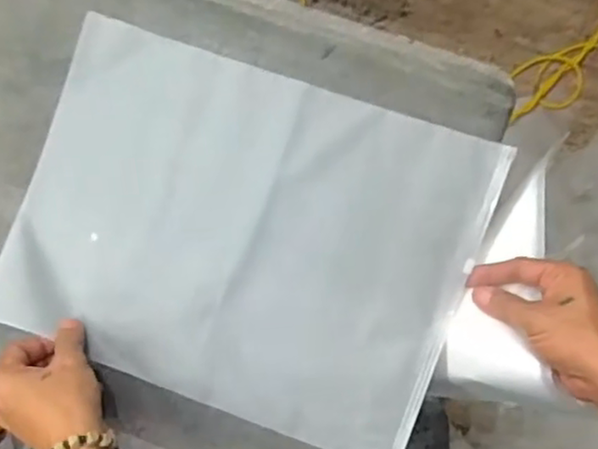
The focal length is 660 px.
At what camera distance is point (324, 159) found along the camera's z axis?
1.834 ft

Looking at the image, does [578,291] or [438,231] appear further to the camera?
[438,231]

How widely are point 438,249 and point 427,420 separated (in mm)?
707

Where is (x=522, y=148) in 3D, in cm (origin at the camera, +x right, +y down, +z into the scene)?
(42.0, -13.4, 128.6)

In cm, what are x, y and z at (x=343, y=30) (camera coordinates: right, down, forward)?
(3.6, -15.6, 57.7)

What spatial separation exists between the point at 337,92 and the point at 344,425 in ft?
0.901

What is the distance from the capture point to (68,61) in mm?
605

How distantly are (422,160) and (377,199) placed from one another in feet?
0.155

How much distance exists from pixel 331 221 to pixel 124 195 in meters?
0.176

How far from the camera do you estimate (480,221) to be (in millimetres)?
537

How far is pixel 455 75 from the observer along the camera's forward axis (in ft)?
1.837

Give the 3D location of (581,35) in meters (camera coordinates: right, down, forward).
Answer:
(0.530, -0.345, 1.322)

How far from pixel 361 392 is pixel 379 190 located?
16.6cm

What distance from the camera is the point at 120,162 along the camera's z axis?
1.867 ft

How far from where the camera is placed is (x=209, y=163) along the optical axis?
564mm

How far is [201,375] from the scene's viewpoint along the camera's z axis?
1.757 feet

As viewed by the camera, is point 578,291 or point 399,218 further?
point 399,218

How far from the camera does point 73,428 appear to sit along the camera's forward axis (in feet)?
1.468

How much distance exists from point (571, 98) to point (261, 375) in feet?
3.298

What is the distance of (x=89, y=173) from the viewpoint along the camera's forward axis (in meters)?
0.570
